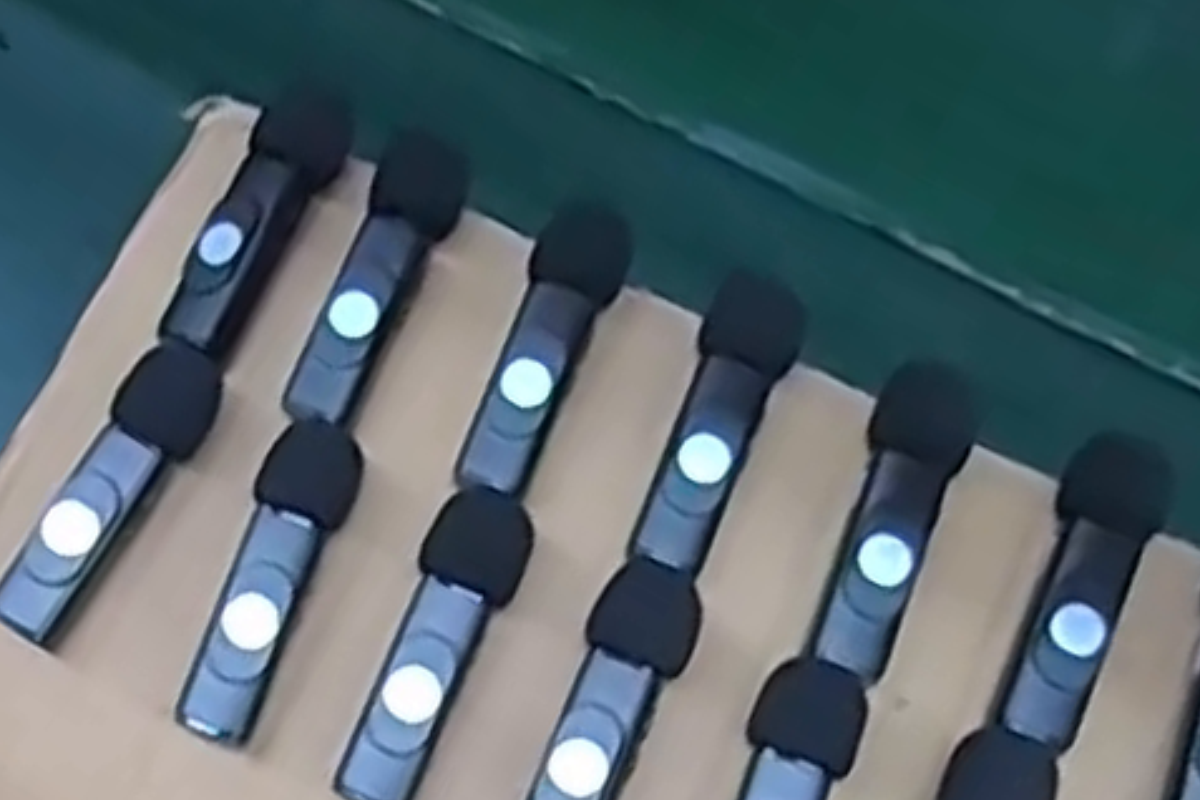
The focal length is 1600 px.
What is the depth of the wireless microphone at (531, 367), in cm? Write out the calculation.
Edges: (598, 203), (495, 491)
True size across the view: about 6.3 cm
Size in pixels = sqrt((598 - 495)^2 + (491 - 203)^2) = 306 px
Distance from the camera = focal length * true size / size in pixels = 1600 * 6.3 / 306 = 32.9 cm
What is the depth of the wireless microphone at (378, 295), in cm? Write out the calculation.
Edges: (437, 136), (322, 420)
True size across the view: about 6.4 cm
Size in pixels = sqrt((437 - 322)^2 + (420 - 136)^2) = 306 px
Distance from the camera = focal length * true size / size in pixels = 1600 * 6.4 / 306 = 33.5 cm
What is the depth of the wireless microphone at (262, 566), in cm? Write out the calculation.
Edges: (334, 424), (207, 740)
True size across the view: about 6.7 cm
Size in pixels = sqrt((334 - 207)^2 + (740 - 424)^2) = 341 px
Distance from the camera = focal length * true size / size in pixels = 1600 * 6.7 / 341 = 31.4 cm
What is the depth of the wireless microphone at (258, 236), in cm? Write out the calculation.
Edges: (327, 92), (193, 349)
True size across the view: about 6.1 cm
Size in pixels = sqrt((327 - 193)^2 + (349 - 92)^2) = 290 px
Distance from the camera = focal length * true size / size in pixels = 1600 * 6.1 / 290 = 33.7 cm
